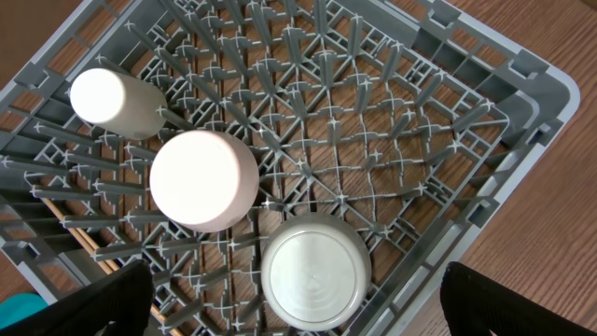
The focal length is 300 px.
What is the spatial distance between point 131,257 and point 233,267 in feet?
0.435

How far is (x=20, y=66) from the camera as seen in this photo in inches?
17.25

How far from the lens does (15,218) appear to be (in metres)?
0.358

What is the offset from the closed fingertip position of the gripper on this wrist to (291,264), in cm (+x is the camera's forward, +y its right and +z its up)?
(18.8, -0.4, -5.7)

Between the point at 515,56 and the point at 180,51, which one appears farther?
the point at 180,51

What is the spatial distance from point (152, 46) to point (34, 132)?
0.647ft

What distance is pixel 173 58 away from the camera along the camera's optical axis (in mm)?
373

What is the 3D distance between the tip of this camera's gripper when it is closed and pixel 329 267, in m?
0.193

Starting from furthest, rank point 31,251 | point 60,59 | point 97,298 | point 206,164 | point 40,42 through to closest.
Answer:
point 40,42, point 60,59, point 31,251, point 206,164, point 97,298

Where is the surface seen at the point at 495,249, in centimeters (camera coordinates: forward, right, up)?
(34.9, 23.3, -9.7)

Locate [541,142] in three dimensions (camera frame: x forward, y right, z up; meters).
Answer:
(0.272, 0.223, 0.022)

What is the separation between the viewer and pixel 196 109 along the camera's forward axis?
16.11 inches

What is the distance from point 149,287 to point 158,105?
320mm

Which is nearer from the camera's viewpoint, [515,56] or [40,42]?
[515,56]

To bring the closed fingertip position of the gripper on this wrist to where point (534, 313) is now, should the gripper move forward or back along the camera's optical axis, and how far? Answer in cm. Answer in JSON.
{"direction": "back", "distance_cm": 3.3}

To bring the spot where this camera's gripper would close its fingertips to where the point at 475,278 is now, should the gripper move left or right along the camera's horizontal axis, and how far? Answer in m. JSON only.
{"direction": "right", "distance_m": 0.047}

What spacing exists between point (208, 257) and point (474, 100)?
0.381 metres

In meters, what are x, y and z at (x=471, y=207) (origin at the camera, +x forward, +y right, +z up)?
(0.286, 0.167, -0.039)

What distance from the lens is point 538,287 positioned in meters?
0.338

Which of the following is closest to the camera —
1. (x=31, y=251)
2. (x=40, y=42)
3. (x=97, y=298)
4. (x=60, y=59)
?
(x=97, y=298)

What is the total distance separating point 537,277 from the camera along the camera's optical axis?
0.340m

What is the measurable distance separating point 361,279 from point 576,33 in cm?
41.1

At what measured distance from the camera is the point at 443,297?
0.308 ft

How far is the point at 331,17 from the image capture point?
1.327 feet

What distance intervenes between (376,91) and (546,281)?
0.961 ft

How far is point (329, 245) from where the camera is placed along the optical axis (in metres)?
0.280
